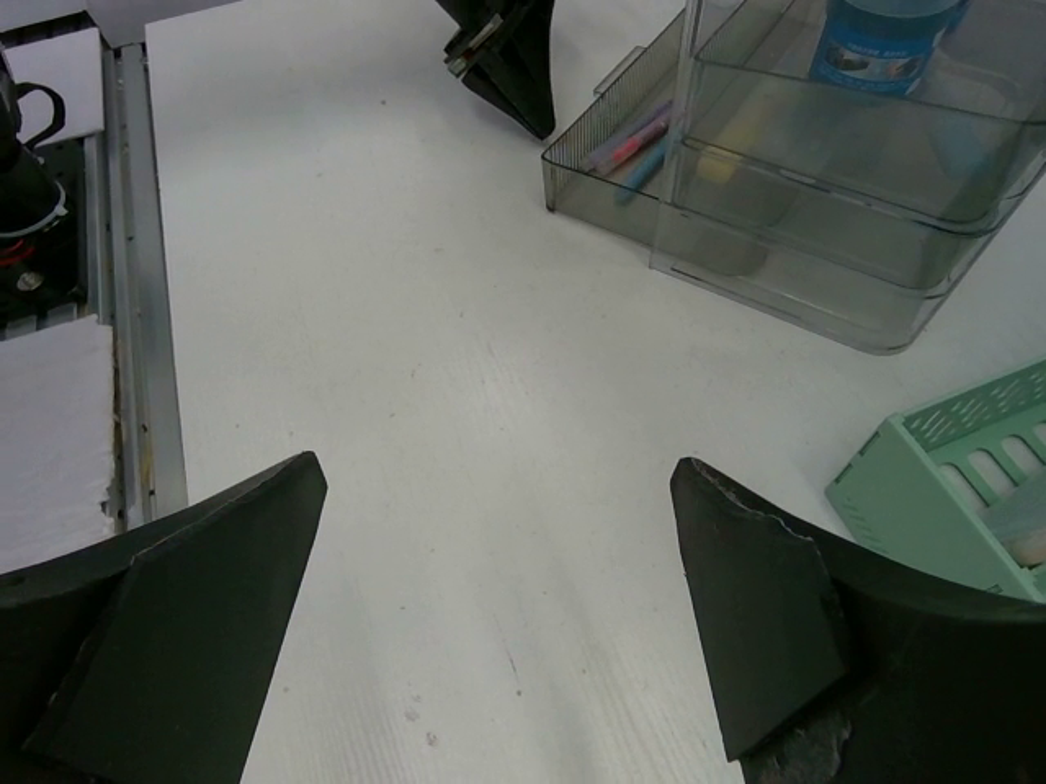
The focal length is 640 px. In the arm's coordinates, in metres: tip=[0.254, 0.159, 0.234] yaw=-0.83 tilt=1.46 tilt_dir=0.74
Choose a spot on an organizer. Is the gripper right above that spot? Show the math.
Organizer: pixel (899, 510)
Spot straight below the gripper: (525, 661)
Offset right in the image ≈ 0.184 m
Offset up in the image ≈ 0.058 m
Image right, in the arm's axes = (cos(yaw), sin(yaw)) = (cos(-0.83), sin(-0.83)) = (0.675, -0.738)
Image up, in the arm's axes = (-sin(yaw), cos(yaw)) = (0.738, 0.675)
Move = offset right · image right + offset up · image up = 0.184 · (0.675, -0.738) + 0.058 · (0.738, 0.675) = (0.167, -0.097) m
Goal = tip + move = (0.254, 0.159) + (0.167, -0.097) = (0.421, 0.062) m
Distance to move = √(0.167² + (-0.097)²) = 0.193 m
Lined up (within 0.02 m)? 0.193 ≥ 0.02, so no
